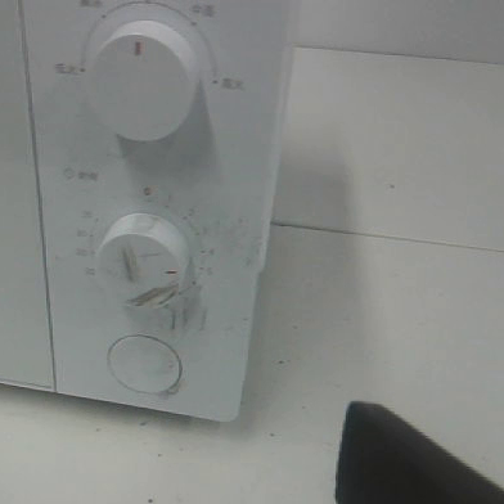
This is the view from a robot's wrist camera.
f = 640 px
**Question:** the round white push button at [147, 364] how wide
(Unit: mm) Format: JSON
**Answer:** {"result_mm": 36}

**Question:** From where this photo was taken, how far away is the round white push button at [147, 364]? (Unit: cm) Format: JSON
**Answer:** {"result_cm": 31}

